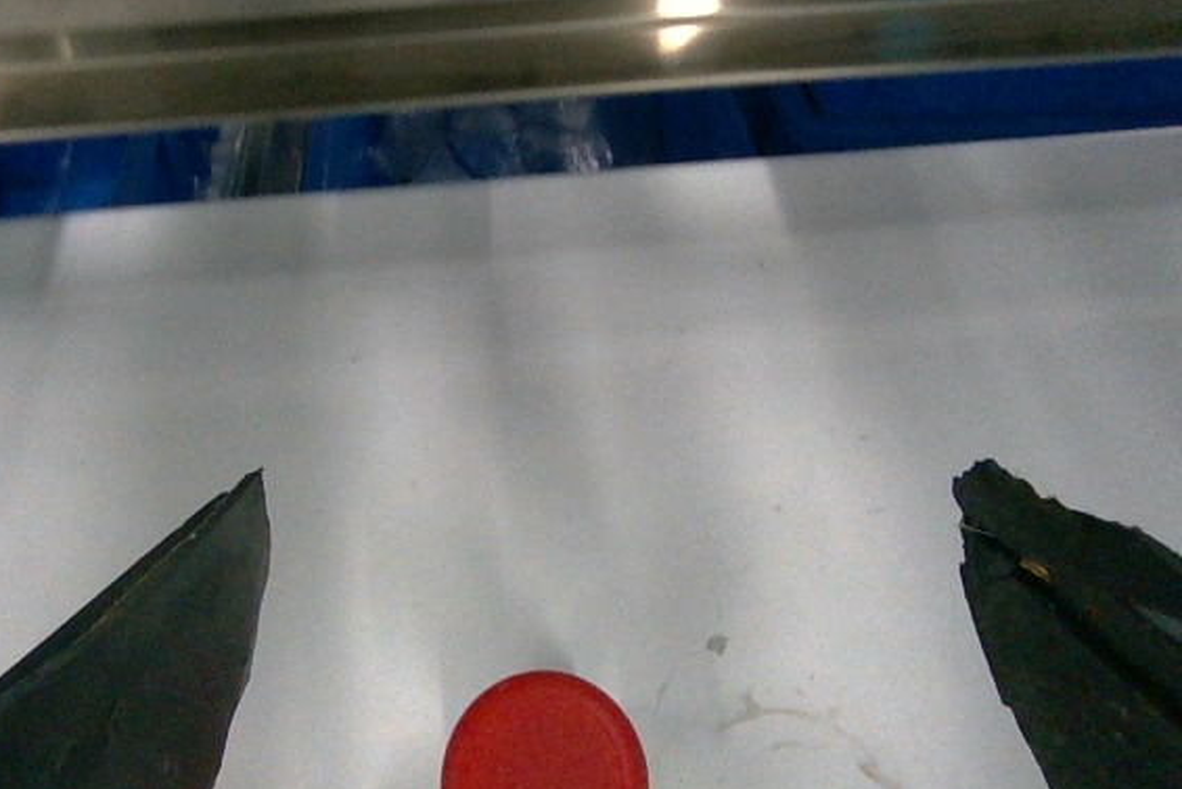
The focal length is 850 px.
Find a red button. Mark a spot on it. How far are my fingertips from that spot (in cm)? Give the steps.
Where the fingertips would meet: at (601, 525), depth ≈ 10.0 cm
Red button: at (542, 744), depth ≈ 15.8 cm
Ahead = object depth - fingertip depth = 15.8 - 10.0 = 5.8 cm
Right of the fingertips ≈ -0.6 cm
Down from the fingertips ≈ 5.4 cm
Distance = √(ahead² + right² + down²) = √(5.8² + (-0.6)² + 5.4²) = 7.9 cm
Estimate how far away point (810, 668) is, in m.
0.232
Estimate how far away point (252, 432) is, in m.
0.271
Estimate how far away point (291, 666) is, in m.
0.234
